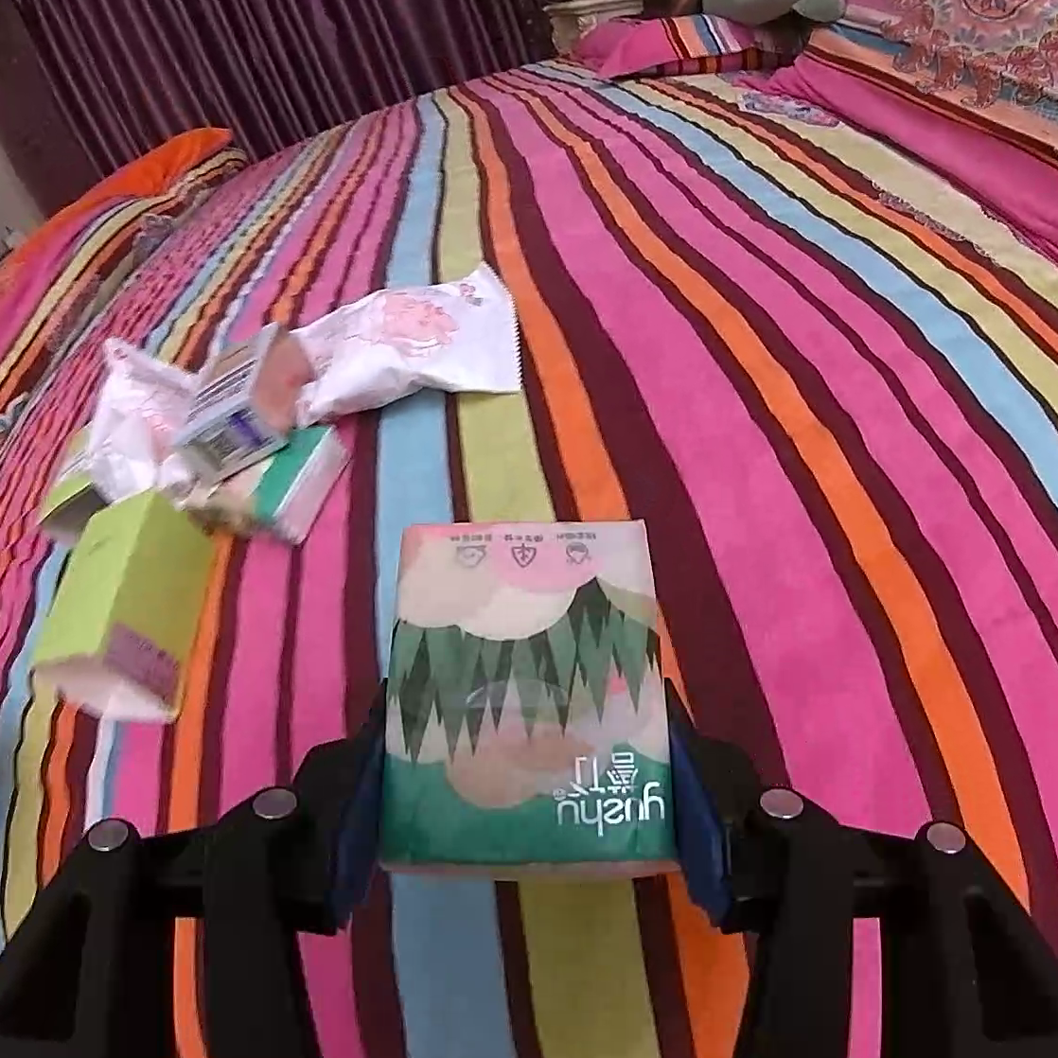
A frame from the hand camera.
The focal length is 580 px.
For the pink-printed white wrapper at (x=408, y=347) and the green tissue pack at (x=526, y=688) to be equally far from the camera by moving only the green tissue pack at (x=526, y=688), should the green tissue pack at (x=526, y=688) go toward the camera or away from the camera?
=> Away from the camera.
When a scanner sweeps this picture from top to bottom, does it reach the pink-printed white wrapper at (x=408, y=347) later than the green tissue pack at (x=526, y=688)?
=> No.
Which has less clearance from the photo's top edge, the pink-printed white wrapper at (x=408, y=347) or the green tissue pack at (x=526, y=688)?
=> The pink-printed white wrapper.
